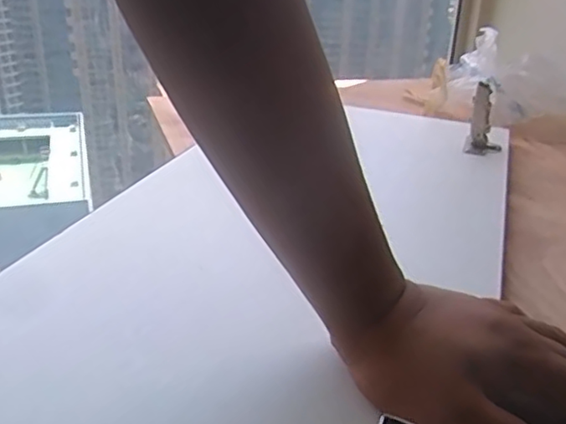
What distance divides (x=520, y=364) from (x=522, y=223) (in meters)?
0.290

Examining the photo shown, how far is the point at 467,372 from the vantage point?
0.911 feet

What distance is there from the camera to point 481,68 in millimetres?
811

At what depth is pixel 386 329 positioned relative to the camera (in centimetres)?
29.5

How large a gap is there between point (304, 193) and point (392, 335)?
83 mm

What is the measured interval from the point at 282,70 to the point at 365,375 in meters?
0.154

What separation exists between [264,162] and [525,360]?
0.161m

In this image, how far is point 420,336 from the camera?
28.6cm

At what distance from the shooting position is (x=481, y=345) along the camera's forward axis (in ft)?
0.939

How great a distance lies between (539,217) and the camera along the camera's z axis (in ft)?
1.790

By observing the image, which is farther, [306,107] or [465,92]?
[465,92]

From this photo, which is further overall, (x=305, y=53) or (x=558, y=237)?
(x=558, y=237)

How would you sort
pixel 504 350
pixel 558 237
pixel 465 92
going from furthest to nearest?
pixel 465 92 > pixel 558 237 > pixel 504 350

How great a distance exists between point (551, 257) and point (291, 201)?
0.280 metres

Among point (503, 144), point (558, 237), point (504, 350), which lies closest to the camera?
point (504, 350)

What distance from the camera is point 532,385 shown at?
0.287 metres

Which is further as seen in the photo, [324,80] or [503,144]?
[503,144]

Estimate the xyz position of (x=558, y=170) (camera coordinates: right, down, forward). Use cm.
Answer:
(31.4, -4.8, 67.7)

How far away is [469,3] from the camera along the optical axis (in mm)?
1209

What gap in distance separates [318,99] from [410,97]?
0.645m

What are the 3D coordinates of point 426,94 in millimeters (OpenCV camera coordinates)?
(211, -174, 892)

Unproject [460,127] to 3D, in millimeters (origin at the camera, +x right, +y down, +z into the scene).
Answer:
(205, -98, 696)

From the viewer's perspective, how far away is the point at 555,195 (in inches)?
24.13
